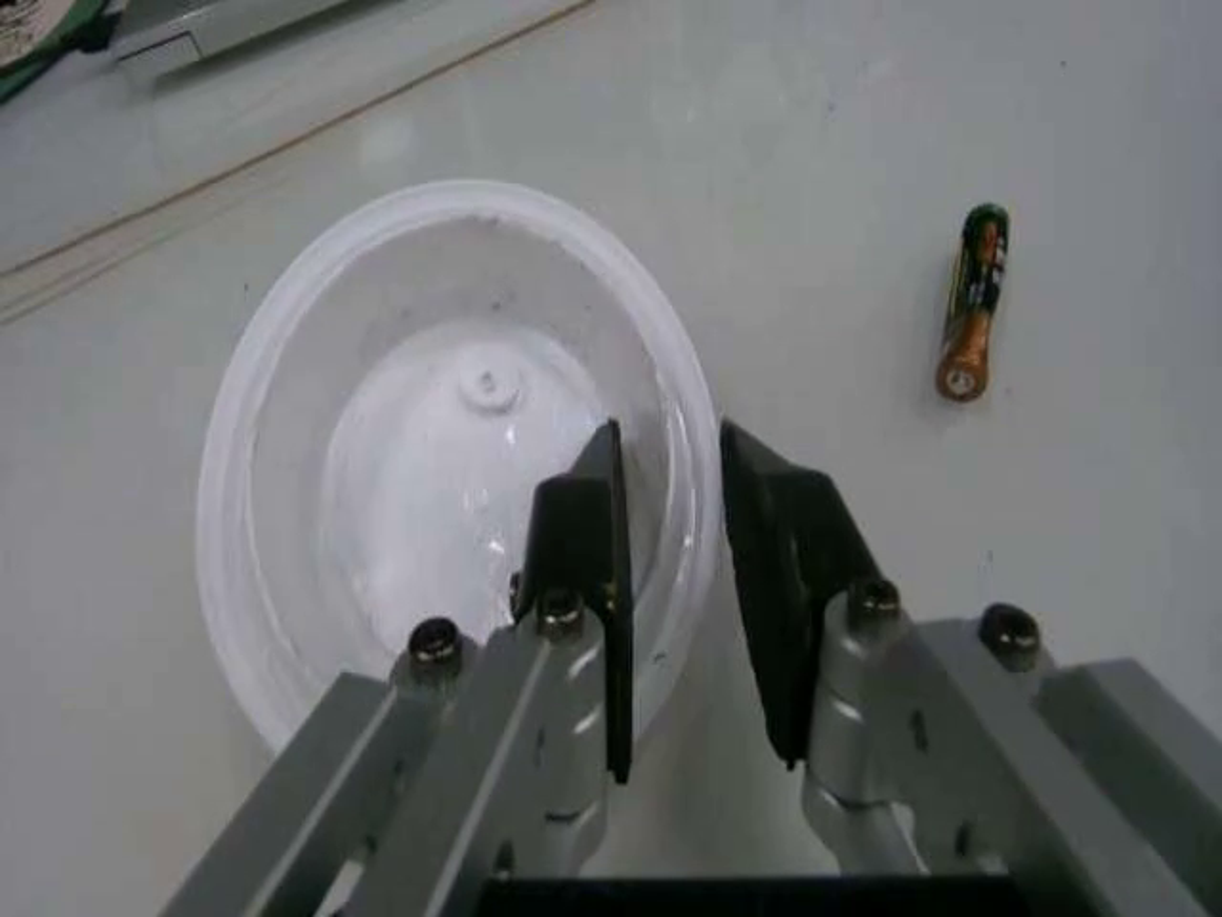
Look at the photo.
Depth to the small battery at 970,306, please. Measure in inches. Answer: 5.2 inches
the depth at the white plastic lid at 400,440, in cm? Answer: 15.9 centimetres
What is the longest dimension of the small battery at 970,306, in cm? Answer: 4.1 centimetres
